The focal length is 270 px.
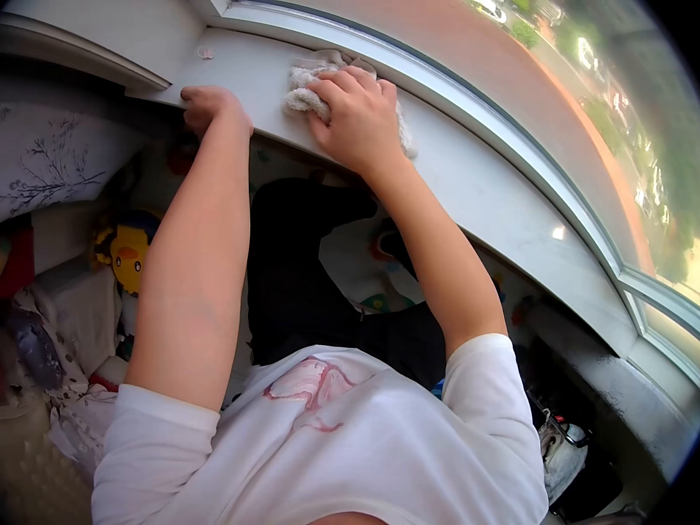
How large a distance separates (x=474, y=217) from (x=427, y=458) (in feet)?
1.085

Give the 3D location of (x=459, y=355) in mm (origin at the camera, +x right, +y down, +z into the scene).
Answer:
(122, 100, 265)

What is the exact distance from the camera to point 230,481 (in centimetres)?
13.5

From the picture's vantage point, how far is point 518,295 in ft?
3.750

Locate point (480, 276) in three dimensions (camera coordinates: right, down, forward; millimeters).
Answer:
(150, 16, 281)

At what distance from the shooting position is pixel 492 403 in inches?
8.16

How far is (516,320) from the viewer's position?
3.797 feet

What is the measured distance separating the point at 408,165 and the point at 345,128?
8.0cm

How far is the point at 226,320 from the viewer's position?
7.12 inches

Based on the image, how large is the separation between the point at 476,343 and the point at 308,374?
196 mm

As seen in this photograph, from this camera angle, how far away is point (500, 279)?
1.144m

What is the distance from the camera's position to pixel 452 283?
28.4 centimetres

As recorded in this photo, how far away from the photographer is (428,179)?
1.139 ft

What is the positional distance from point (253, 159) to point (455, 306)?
80.6 centimetres

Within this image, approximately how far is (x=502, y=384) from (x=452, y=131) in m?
0.329

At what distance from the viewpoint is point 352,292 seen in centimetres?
106.7

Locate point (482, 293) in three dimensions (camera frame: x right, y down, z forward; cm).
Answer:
(15.2, 3.5, 27.8)
